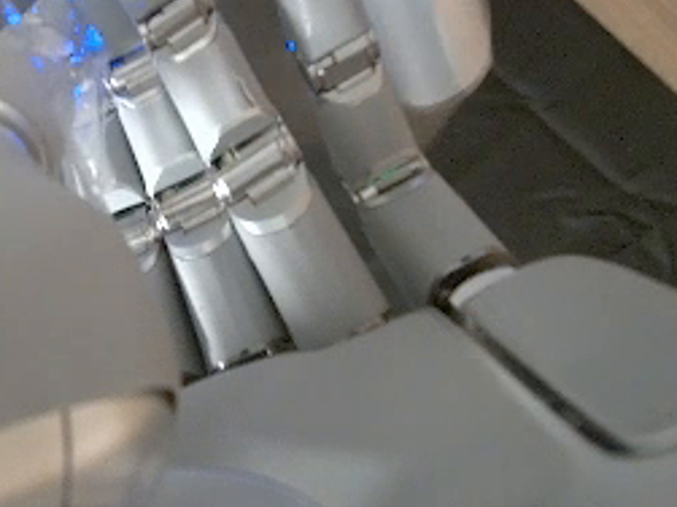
Prompt: Camera distance of point <516, 130>?
A: 10.2 inches B: 20.7 inches C: 5.0 inches
Response: B

Prompt: So how far away from us is point <505, 6> in this picture?
A: 21.8 inches B: 48.0 inches
Response: A

Prompt: Give me the range from the camera to point <619, 120>.
A: 11.0 inches B: 3.1 inches C: 5.9 inches D: 20.5 inches
Response: D

